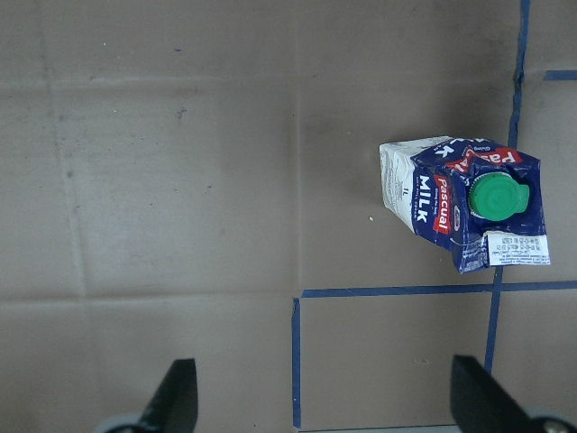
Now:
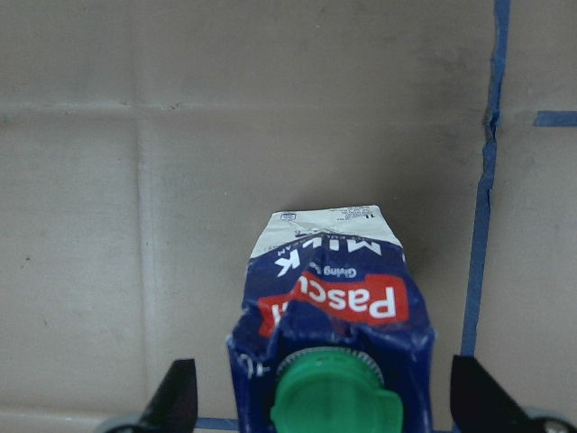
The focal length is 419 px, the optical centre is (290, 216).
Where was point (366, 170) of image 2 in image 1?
[441, 112]
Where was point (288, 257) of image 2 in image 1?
[442, 149]
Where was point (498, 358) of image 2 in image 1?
hidden
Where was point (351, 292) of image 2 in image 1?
[490, 156]
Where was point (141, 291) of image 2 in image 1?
[290, 204]
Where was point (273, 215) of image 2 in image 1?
[381, 146]
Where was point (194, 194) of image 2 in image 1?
[327, 134]
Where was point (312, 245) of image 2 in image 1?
[459, 141]
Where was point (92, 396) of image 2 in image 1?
[253, 281]
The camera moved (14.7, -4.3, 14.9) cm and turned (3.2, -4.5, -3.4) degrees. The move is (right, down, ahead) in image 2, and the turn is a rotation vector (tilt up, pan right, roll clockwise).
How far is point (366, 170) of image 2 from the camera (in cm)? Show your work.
Match in image 1: (441, 112)
Lens distortion: small
Corrected for the turn = (441, 112) rotated by (-3.2, 4.5, 3.4) degrees = (483, 144)
Disparity in x = 483 - 366 = 117 px
Pixels from centre = 483 - 290 = 193 px
Depth = (focal length * move right - pixels from centre * move ahead) / disparity = (419 * 14.7 - 193 * 14.9) / 117 = (6159.3 - 2875.7) / 117 = 3283.6 / 117 = 28.1 cm
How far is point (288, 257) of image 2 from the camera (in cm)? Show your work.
Match in image 1: (442, 149)
Lens distortion: small
Corrected for the turn = (442, 149) rotated by (-3.2, 4.5, 3.4) degrees = (482, 181)
Disparity in x = 482 - 288 = 194 px
Pixels from centre = 482 - 290 = 192 px
Depth = (focal length * move right - pixels from centre * move ahead) / disparity = (419 * 14.7 - 192 * 14.9) / 194 = (6159.3 - 2860.8) / 194 = 3298.5 / 194 = 17.0 cm
